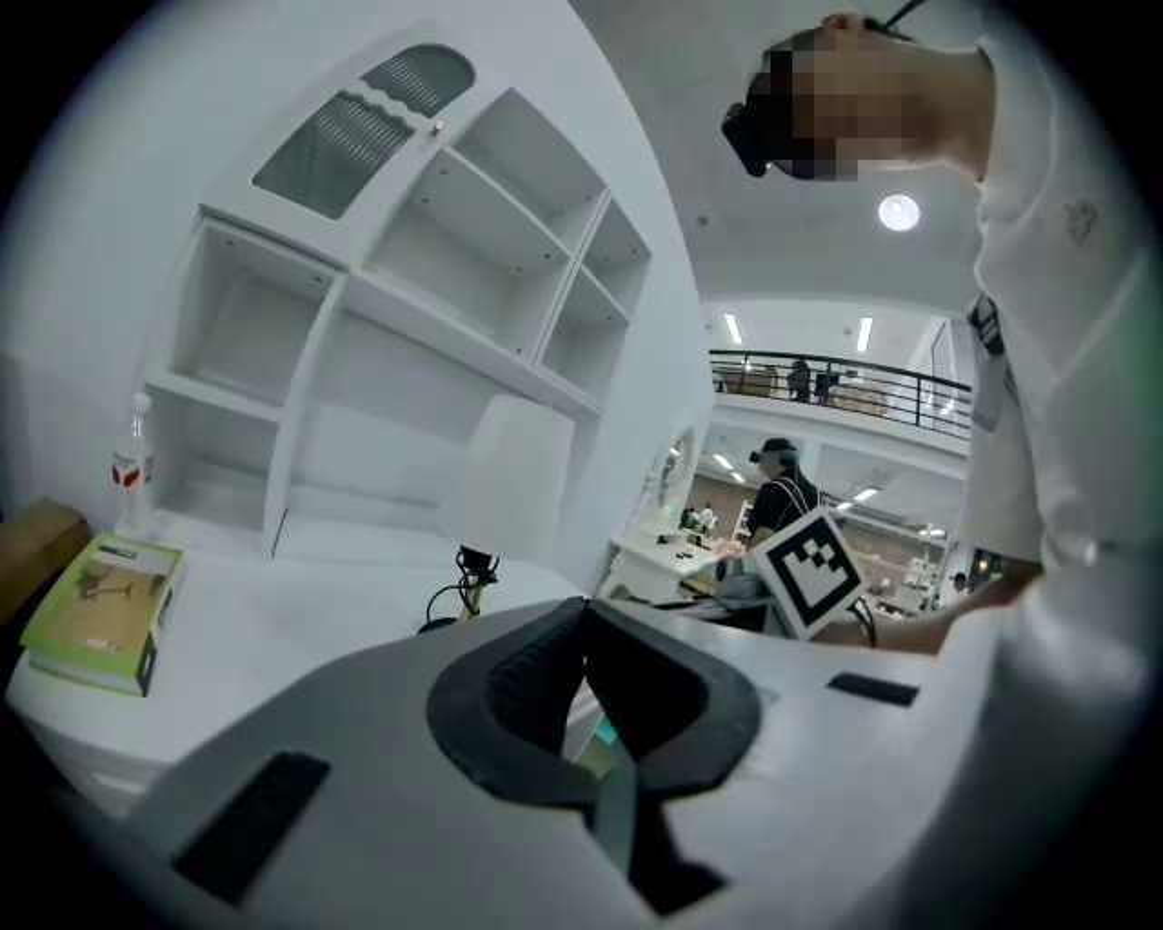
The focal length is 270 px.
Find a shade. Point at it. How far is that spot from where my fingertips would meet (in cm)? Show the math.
Where the fingertips would meet: at (600, 590), depth: about 11.0 cm
Shade: at (502, 502), depth: about 28.5 cm
Ahead = object depth - fingertip depth = 28.5 - 11.0 = 17.5 cm
Right of the fingertips: about -9.2 cm
Down from the fingertips: about -1.3 cm
Straight-line distance = sqrt(ahead^2 + right^2 + down^2) = sqrt(17.5^2 + (-9.2)^2 + (-1.3)^2) = 19.8 cm
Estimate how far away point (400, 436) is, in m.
0.649
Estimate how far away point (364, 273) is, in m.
0.330
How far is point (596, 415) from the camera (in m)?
0.846
